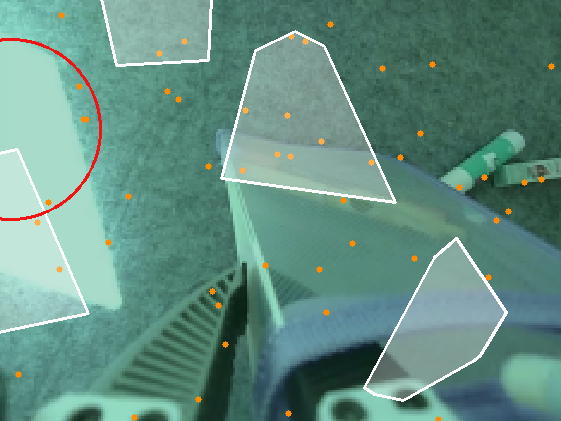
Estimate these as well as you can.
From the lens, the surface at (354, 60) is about 0.315 m away.
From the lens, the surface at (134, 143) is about 0.270 m away.
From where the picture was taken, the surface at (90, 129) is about 0.266 m away.
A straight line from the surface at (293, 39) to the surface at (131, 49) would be 0.119 m long.
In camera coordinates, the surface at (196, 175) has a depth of 0.276 m.
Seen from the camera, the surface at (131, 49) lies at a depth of 0.279 m.
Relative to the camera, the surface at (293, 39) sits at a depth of 0.306 m.
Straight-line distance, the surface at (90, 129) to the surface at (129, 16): 0.088 m.
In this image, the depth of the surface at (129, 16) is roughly 0.283 m.
